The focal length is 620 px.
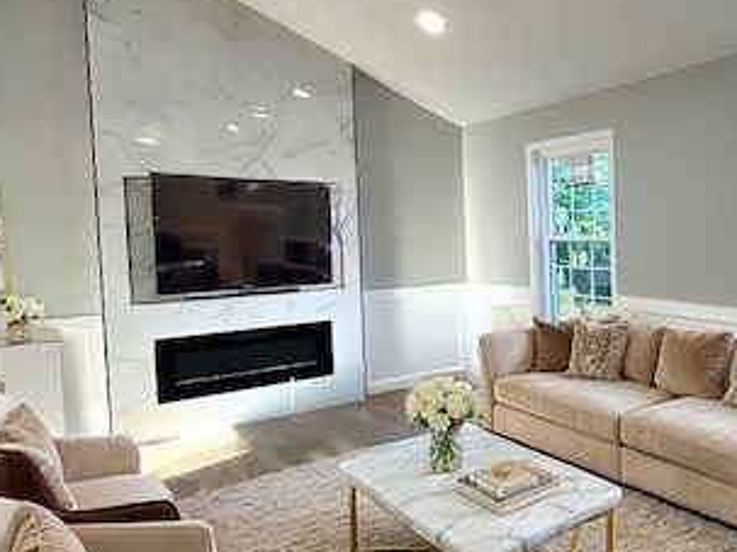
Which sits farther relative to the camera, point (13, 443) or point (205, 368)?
point (205, 368)

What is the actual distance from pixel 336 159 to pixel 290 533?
3138 millimetres

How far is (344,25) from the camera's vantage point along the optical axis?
476 centimetres

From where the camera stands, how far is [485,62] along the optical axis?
4478 millimetres

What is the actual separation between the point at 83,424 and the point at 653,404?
12.8 feet

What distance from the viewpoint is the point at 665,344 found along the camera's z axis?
3417mm

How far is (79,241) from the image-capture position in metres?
4.96

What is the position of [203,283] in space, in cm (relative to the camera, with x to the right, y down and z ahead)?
(-111, 5, 508)

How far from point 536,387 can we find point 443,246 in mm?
2465

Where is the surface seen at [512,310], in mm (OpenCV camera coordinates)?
(1348, 313, 5485)

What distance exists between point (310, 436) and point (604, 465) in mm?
2214

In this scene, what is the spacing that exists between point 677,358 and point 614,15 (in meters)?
2.08

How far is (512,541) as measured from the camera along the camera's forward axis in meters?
2.09

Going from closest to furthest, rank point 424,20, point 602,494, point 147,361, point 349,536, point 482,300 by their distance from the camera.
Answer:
point 602,494 → point 349,536 → point 424,20 → point 147,361 → point 482,300

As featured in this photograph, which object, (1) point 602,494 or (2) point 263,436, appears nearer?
(1) point 602,494

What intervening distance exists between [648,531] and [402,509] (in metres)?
1.24

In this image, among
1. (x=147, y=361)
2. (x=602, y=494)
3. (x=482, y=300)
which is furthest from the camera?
(x=482, y=300)

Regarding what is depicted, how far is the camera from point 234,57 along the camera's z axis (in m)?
5.13

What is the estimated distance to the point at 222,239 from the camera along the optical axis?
5113 mm

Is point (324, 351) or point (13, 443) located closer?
point (13, 443)

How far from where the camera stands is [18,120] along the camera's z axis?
4829 mm

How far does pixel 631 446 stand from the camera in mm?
3077

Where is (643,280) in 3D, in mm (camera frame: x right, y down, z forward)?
(1992, 42, 4109)
